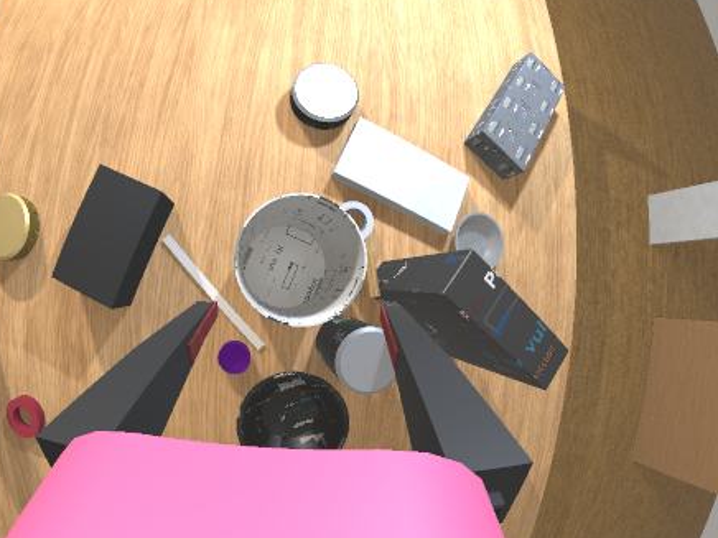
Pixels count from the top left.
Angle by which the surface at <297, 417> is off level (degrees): 0 degrees
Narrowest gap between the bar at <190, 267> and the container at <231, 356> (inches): 0.3 inches
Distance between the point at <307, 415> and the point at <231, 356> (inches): 4.7 inches
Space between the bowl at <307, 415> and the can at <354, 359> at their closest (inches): 0.5 inches
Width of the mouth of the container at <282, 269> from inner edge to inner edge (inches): 3.9 inches
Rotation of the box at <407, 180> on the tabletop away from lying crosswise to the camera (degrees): 24 degrees
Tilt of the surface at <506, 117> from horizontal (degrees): 0 degrees
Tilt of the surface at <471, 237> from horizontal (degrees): 0 degrees
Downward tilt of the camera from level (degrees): 74 degrees
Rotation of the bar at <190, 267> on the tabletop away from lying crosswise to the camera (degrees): 48 degrees
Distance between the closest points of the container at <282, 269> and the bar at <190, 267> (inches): 1.1 inches
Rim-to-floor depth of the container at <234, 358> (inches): 0.6 inches
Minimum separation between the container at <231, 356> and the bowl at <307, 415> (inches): 0.9 inches
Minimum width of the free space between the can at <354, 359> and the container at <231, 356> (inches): 3.1 inches
